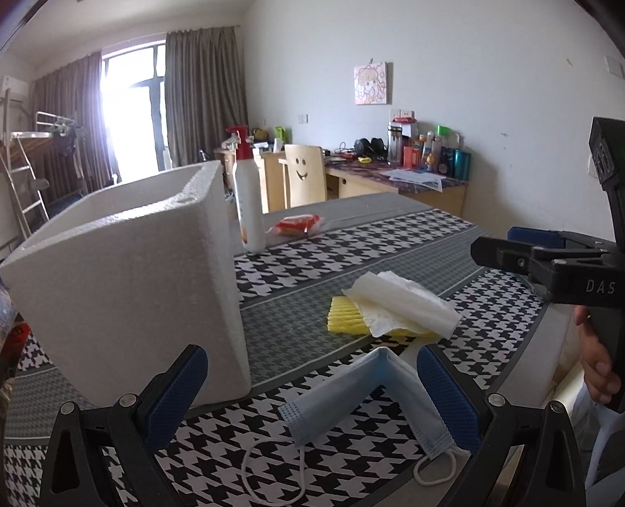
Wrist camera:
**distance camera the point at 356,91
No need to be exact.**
Estimated at 148 cm.

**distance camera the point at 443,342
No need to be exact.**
Estimated at 22 cm.

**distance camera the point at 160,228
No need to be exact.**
Estimated at 10 cm.

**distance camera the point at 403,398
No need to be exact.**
Estimated at 16 cm.

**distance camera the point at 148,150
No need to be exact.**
Estimated at 287 cm.

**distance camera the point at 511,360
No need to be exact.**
Estimated at 19 cm.

